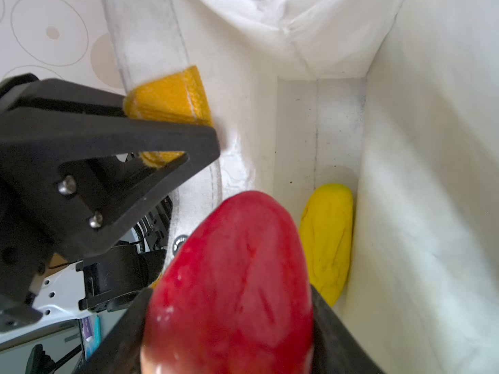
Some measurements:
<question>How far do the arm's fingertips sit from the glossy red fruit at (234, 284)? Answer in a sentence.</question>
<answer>From the fingertips, the distance to the glossy red fruit at (234, 284) comes to 2.8 centimeters.</answer>
